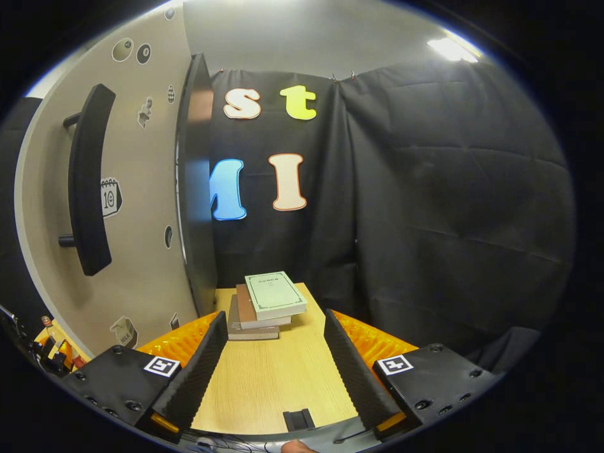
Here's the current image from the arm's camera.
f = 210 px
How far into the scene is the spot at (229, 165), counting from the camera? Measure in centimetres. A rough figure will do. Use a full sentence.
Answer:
Looking through the camera, the spot at (229, 165) is about 80 centimetres away.
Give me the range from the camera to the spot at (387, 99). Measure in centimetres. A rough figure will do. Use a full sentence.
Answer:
From the lens, the spot at (387, 99) is about 70 centimetres away.
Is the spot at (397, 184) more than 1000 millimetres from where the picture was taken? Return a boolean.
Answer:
False
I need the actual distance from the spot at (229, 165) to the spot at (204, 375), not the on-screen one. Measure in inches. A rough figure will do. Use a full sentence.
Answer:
The distance separating the spot at (229, 165) and the spot at (204, 375) is roughly 34 inches.
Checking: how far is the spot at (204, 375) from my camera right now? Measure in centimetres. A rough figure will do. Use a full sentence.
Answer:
The estimated depth of the spot at (204, 375) from the camera is 7 centimetres.
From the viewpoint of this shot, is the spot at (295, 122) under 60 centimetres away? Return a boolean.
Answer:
False
